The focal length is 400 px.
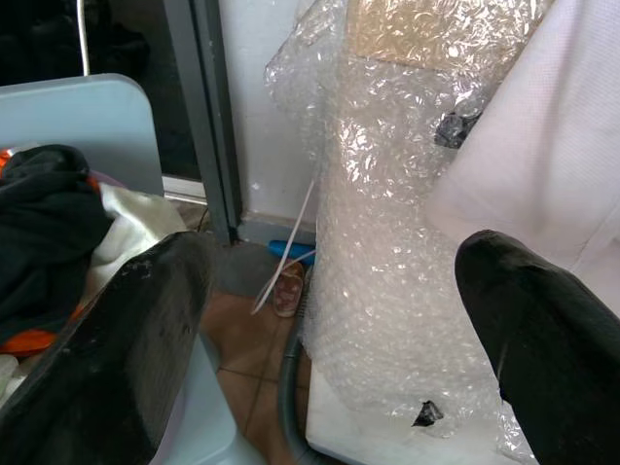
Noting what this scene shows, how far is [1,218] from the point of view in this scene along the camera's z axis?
0.979 ft

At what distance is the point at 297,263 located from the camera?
3.312 ft

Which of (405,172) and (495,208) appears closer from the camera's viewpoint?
(495,208)

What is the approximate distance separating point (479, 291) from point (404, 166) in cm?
12.8

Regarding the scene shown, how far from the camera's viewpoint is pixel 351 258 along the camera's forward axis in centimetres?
26.4

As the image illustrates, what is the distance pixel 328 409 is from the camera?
21.88 inches

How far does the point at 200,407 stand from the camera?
53.4cm

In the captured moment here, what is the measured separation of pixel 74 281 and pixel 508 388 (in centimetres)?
31.3

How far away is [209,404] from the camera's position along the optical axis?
1.768 feet

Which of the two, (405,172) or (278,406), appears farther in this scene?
(278,406)

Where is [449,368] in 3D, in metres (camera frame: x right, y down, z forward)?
(0.098, 0.095, 0.276)

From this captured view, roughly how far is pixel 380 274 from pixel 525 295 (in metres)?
0.18

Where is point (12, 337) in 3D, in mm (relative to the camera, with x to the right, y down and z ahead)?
(-194, 68, 258)

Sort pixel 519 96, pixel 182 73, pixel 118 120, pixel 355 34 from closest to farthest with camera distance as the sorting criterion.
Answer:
pixel 519 96 → pixel 355 34 → pixel 118 120 → pixel 182 73

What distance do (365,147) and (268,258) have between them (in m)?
0.85

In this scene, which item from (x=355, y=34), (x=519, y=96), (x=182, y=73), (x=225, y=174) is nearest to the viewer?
(x=519, y=96)

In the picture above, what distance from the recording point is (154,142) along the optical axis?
48.6 centimetres

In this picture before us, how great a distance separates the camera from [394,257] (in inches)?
9.54

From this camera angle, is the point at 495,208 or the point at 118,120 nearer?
the point at 495,208

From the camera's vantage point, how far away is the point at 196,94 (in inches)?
31.64

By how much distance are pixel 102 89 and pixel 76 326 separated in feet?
1.47

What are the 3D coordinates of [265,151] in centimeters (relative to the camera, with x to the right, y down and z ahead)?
(-10.2, -18.5, 90.5)

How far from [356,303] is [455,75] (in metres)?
0.16
